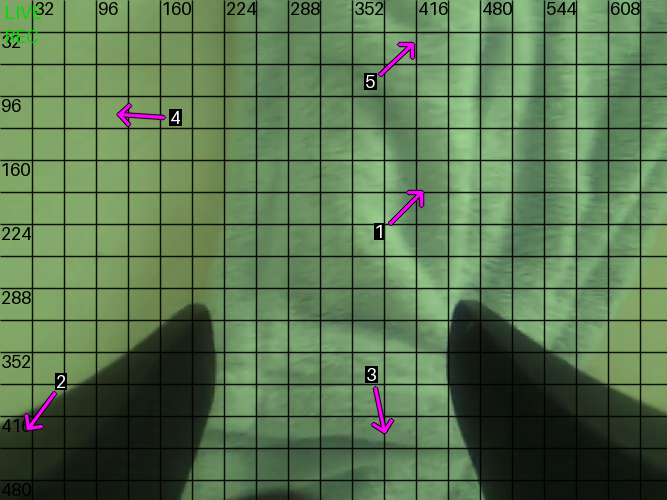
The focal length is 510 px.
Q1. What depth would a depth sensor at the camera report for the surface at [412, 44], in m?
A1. 0.192 metres

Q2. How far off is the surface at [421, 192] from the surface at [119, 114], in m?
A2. 0.110 metres

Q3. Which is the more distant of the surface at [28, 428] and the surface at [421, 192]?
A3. the surface at [421, 192]

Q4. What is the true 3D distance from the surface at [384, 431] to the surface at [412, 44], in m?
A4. 0.149 metres

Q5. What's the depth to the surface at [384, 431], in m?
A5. 0.202 metres

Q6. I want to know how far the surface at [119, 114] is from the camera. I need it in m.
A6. 0.181 metres

